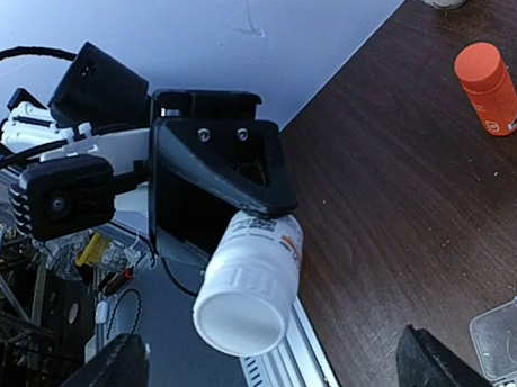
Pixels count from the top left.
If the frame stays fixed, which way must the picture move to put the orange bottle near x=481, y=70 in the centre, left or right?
Left.
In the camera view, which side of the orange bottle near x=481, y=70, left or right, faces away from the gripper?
Right.
